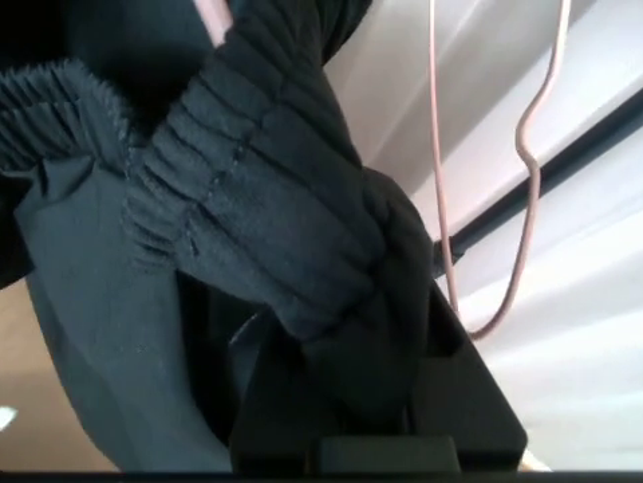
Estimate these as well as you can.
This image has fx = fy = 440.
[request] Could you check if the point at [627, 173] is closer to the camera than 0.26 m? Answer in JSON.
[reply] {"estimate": false}
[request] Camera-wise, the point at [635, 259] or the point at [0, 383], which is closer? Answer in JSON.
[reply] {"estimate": "point at [635, 259]"}
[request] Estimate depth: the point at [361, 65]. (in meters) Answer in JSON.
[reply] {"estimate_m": 0.718}
